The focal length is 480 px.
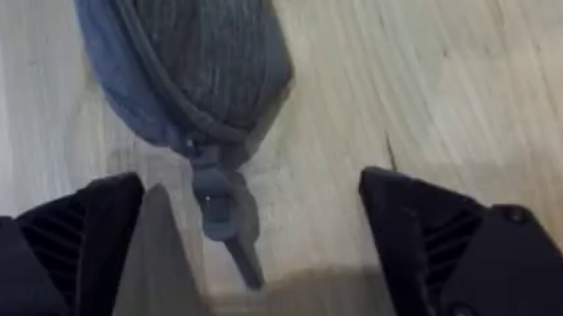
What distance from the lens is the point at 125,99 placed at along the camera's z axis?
0.586ft

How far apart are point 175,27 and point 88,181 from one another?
10.5 cm

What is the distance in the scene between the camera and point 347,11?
22.6 centimetres

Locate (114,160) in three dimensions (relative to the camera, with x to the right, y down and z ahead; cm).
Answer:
(-8.1, 0.1, 23.0)

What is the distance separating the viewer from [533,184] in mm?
202

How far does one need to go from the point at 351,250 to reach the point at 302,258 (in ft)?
0.07

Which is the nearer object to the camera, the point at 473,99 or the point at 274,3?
the point at 473,99

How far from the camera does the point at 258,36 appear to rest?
0.651 feet

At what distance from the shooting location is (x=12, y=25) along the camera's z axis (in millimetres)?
251

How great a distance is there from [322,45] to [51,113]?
14.0 cm

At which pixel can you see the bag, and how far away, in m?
(183, 24), 0.165 m

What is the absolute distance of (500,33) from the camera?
0.702 feet

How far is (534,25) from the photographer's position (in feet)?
0.70

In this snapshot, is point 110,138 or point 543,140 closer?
point 543,140

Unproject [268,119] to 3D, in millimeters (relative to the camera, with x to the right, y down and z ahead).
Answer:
(-6, -18, 222)

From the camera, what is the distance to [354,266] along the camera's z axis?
8.12 inches
